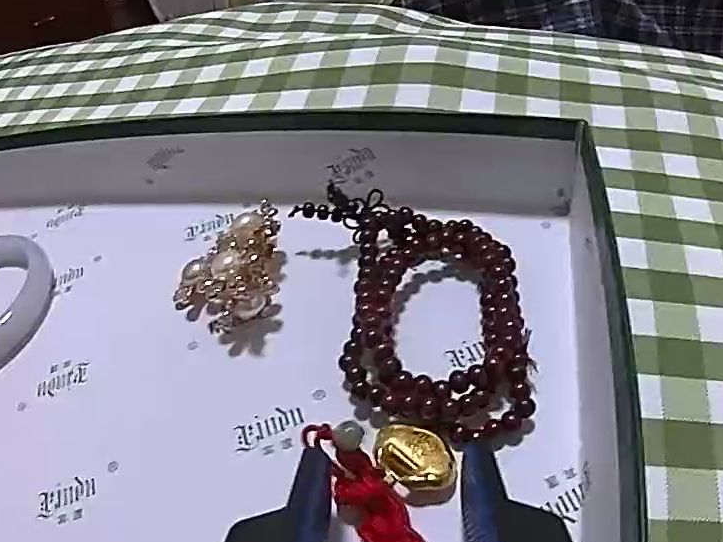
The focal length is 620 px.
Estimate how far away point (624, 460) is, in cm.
10.9
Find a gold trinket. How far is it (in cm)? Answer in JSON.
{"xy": [414, 457], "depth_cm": 13.8}
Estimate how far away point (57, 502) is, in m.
0.14
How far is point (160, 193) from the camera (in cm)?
22.5
